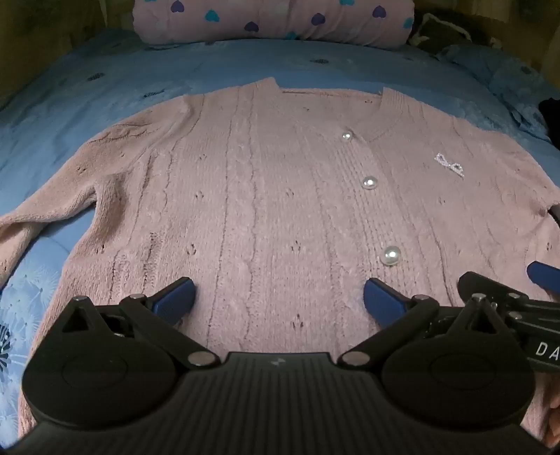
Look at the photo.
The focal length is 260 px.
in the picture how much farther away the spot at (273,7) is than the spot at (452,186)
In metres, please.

0.325m

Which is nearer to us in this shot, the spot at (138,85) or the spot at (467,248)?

The spot at (467,248)

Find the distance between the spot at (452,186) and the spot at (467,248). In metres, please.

0.075m

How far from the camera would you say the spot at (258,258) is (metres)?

0.158m

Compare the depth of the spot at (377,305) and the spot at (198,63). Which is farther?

The spot at (198,63)

